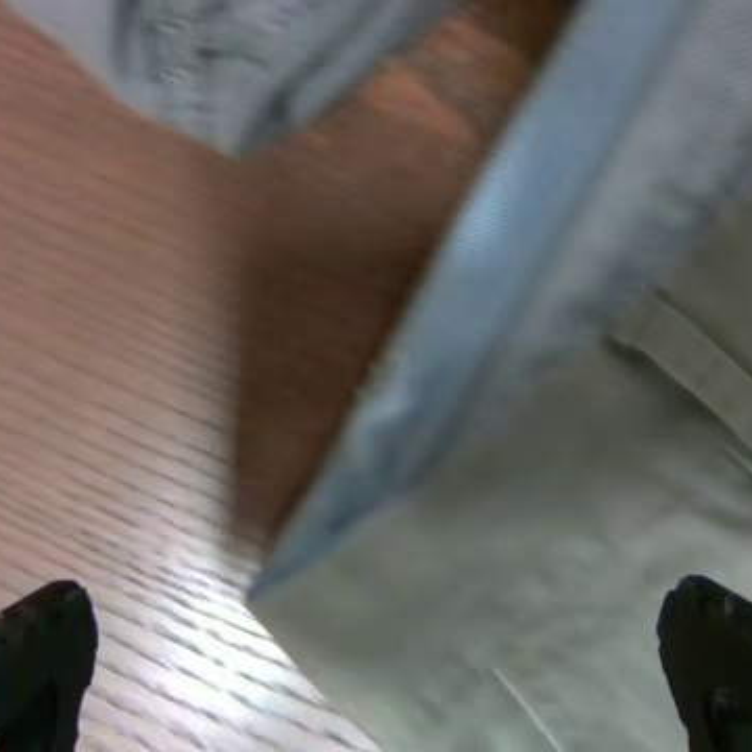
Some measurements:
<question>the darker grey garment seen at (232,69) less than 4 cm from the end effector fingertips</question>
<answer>No.</answer>
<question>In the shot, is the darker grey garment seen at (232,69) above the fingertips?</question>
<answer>Yes.</answer>
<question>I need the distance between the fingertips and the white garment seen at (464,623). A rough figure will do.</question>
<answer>About 5 cm.</answer>
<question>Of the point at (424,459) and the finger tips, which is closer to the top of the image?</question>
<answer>The point at (424,459).</answer>
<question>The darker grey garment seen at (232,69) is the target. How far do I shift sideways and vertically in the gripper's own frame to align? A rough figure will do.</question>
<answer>Left 2 cm, then up 7 cm.</answer>
